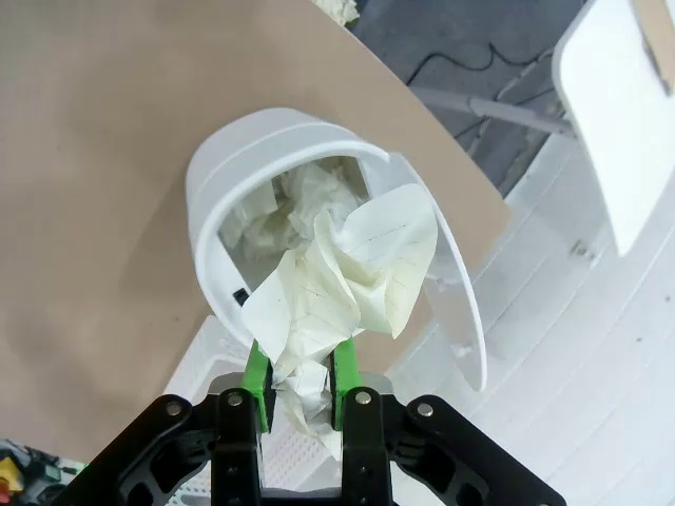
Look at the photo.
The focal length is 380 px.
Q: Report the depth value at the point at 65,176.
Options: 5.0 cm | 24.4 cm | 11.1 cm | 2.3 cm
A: 24.4 cm
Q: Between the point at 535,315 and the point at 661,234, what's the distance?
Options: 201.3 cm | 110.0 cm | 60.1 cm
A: 60.1 cm
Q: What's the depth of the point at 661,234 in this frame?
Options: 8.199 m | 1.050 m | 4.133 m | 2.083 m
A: 1.050 m
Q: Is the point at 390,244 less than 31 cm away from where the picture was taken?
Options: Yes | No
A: Yes
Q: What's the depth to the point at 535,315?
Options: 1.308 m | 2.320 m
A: 1.308 m
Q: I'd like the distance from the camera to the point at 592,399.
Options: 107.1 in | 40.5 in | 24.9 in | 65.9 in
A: 40.5 in
